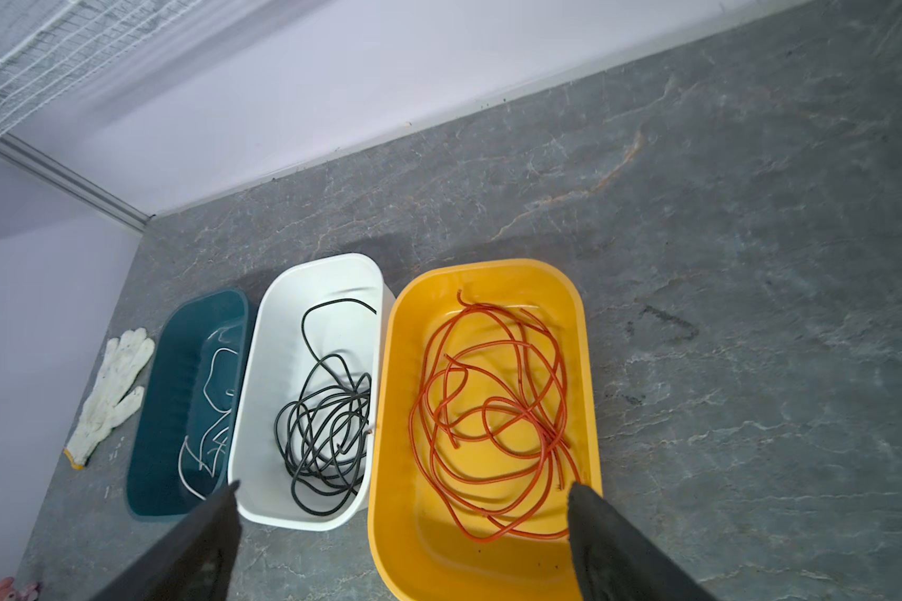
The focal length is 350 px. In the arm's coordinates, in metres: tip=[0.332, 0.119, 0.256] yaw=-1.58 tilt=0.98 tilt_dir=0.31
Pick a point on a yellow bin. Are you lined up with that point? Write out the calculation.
Yellow bin: pixel (504, 583)
Going straight down, the gripper lands at: (523, 488)
Offset right in the image ≈ -0.024 m
Offset up in the image ≈ -0.061 m
Image right, in the arm's axes = (cos(yaw), sin(yaw)) = (cos(-1.58), sin(-1.58)) = (-0.009, -1.000)
Image up, in the arm's axes = (-sin(yaw), cos(yaw)) = (1.000, -0.009)
Move = offset right * image right + offset up * image up = -0.024 * (-0.009, -1.000) + (-0.061) * (1.000, -0.009) = (-0.061, 0.025) m
Goal = tip + move = (0.332, 0.119) + (-0.061, 0.025) = (0.271, 0.144) m
Distance to move = sqrt((-0.061)^2 + 0.025^2) = 0.066 m
Lined up (within 0.02 m)? 0.066 >= 0.02, so no
